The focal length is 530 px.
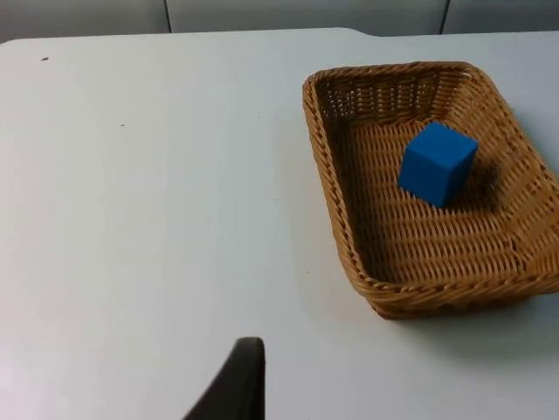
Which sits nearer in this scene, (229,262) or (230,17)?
(229,262)

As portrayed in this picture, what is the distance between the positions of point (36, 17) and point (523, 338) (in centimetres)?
76.5

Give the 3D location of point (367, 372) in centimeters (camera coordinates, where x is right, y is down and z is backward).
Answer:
(6.6, 12.0, -42.2)

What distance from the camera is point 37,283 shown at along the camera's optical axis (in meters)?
0.480

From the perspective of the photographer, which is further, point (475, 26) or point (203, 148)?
point (475, 26)

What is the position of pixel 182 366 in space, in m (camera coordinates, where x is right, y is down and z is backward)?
(-0.079, 0.116, -0.427)

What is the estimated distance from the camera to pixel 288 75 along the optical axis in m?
0.689

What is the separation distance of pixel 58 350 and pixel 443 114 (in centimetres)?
45.8

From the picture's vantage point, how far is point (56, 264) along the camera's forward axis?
49.3 centimetres

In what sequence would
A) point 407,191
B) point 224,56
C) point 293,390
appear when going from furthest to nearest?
1. point 224,56
2. point 407,191
3. point 293,390

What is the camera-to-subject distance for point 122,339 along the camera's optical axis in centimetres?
44.2

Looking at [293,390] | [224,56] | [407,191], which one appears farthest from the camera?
[224,56]

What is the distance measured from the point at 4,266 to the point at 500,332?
438mm

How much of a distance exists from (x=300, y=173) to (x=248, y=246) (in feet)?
0.363

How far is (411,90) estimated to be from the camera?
59.3 centimetres

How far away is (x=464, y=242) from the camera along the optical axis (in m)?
0.492

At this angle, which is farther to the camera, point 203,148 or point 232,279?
point 203,148

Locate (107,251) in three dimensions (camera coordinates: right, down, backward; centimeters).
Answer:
(-16.3, 3.0, -50.3)

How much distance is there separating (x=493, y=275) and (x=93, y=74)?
535 mm

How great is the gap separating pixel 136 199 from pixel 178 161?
0.068m

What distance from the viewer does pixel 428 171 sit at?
496 mm

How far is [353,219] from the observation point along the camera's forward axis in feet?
1.682

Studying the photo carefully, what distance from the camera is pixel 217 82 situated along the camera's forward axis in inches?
26.78
